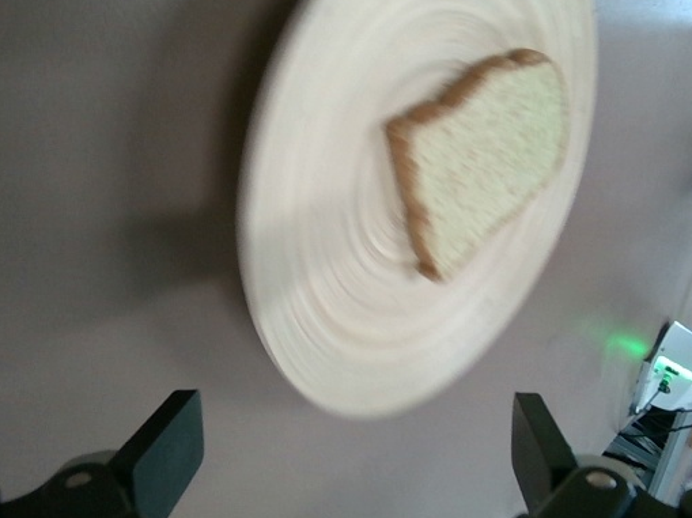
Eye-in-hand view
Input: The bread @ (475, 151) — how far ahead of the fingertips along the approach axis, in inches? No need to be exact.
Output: 7 in.
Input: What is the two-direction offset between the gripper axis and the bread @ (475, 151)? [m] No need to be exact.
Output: 0.06 m right, 0.09 m up.
